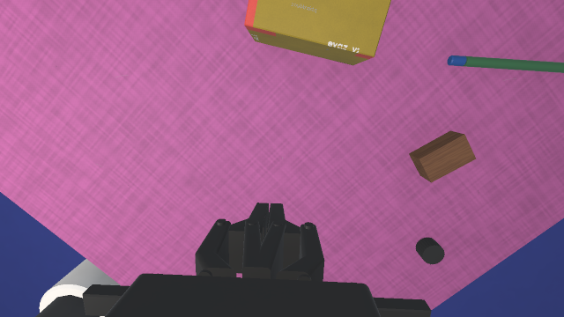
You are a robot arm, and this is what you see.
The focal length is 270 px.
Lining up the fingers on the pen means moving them 21.9 cm to the right and 10.4 cm up.
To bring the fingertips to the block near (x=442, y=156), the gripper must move 16.3 cm to the right, 1.6 cm up and 11.2 cm forward.
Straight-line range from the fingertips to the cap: 22.8 cm.
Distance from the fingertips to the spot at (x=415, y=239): 23.0 cm.
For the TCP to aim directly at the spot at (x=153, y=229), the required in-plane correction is 14.9 cm to the left and 8.0 cm down.
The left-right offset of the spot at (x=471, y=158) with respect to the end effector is 19.1 cm to the right.
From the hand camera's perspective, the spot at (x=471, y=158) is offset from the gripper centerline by 1.4 cm up.
